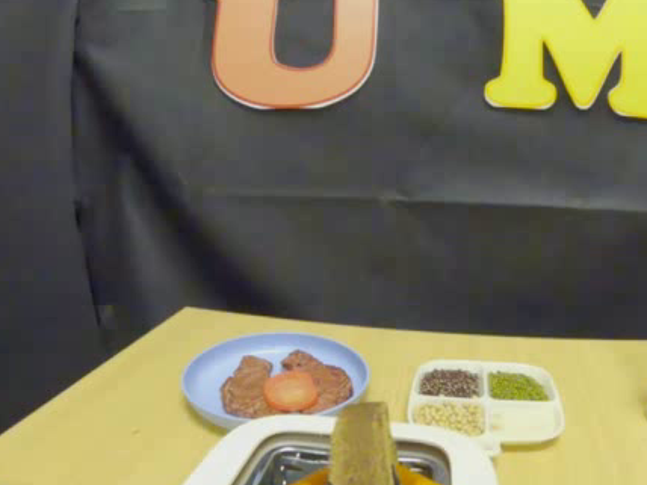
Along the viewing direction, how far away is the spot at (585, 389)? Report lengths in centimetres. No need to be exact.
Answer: roughly 50 centimetres
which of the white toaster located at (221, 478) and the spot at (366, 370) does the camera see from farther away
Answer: the spot at (366, 370)
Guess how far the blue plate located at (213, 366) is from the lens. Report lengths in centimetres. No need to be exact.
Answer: roughly 55 centimetres
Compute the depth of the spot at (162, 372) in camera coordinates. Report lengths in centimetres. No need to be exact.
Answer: roughly 58 centimetres
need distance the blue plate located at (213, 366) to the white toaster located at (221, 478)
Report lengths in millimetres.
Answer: roughly 396 millimetres
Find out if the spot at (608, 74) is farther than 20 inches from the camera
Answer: yes
